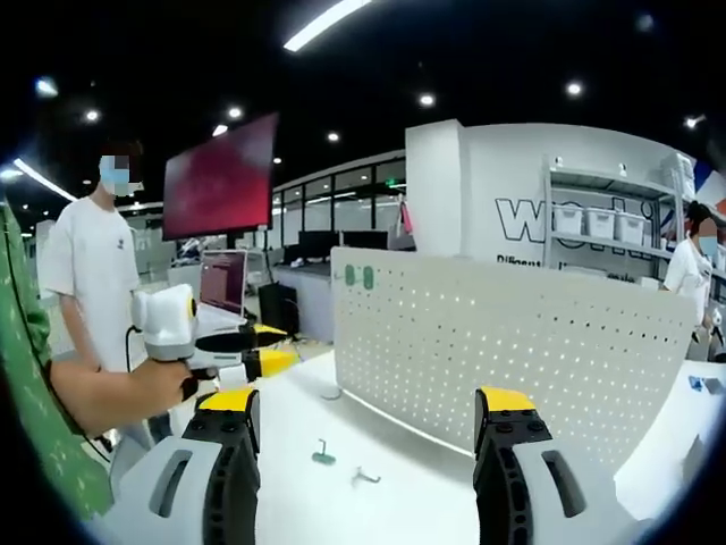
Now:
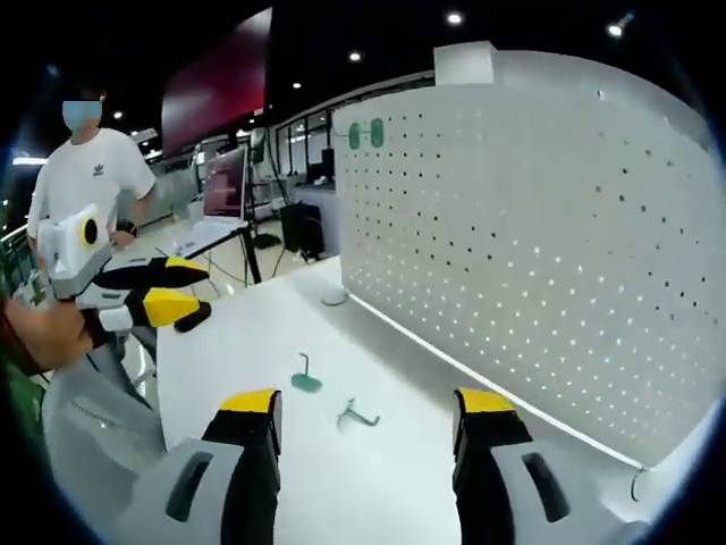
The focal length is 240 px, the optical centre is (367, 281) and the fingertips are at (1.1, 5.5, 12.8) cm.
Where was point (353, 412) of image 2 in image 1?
[361, 475]
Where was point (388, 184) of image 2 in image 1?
[376, 318]
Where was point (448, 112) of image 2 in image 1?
[424, 275]
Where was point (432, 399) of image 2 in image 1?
[426, 466]
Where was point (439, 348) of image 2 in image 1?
[425, 431]
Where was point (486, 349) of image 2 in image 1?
[461, 431]
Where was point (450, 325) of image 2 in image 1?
[428, 415]
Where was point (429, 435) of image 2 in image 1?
[420, 487]
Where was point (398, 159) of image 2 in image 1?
[385, 302]
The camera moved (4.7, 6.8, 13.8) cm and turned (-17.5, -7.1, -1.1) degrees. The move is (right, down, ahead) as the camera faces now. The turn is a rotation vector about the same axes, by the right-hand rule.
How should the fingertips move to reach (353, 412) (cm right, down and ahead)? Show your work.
Same point in image 1: (361, 475)
Lens distortion: too large to triangulate
Depth ≈ 26.6 cm
Right of the camera ≈ -1.7 cm
Down from the camera ≈ 16.4 cm
Offset = (right, down, depth) - fingertips = (-1.7, 16.4, 26.6) - (1.1, 5.5, 12.8) = (-2.8, 10.9, 13.8) cm
Is that point where the fingertips would close? no
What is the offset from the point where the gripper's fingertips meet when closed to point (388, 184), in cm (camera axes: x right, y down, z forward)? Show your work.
Same point in image 1: (376, 318)
Lens distortion: too large to triangulate
Depth ≈ 31.6 cm
Right of the camera ≈ 3.0 cm
Down from the camera ≈ -13.5 cm
Offset = (right, down, depth) - fingertips = (3.0, -13.5, 31.6) - (1.1, 5.5, 12.8) = (1.9, -19.0, 18.8) cm
Is that point where the fingertips would close? no
